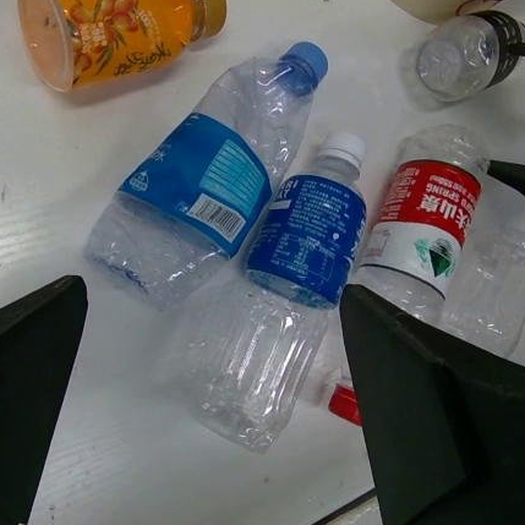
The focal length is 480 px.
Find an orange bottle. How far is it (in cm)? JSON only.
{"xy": [98, 23], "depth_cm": 23.7}
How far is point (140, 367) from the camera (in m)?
0.30
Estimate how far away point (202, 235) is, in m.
0.26
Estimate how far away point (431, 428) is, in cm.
8.1
